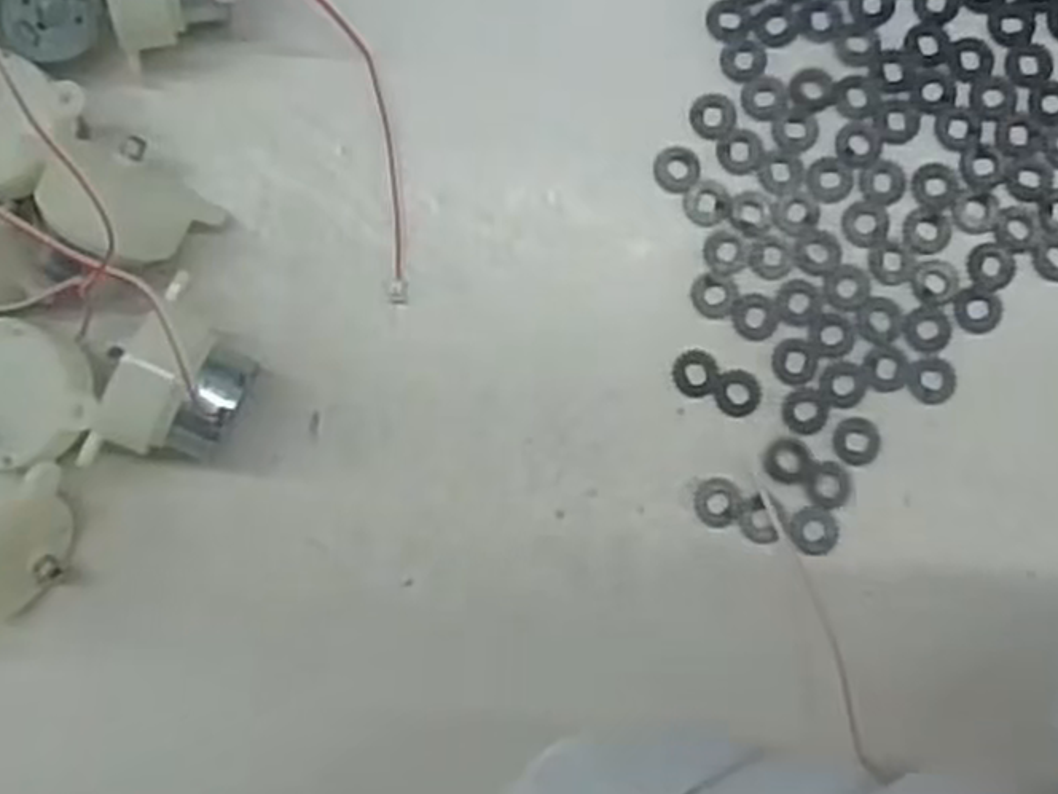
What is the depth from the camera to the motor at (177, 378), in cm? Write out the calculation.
Edges: (182, 272), (182, 456)
True span across the view ~ 4.0 cm
Span in pixels = 456 - 272 = 184 px
Focal length ~ 1210 px
Depth = focal length * true span / span in pixels = 1210 * 4.0 / 184 = 26.3 cm
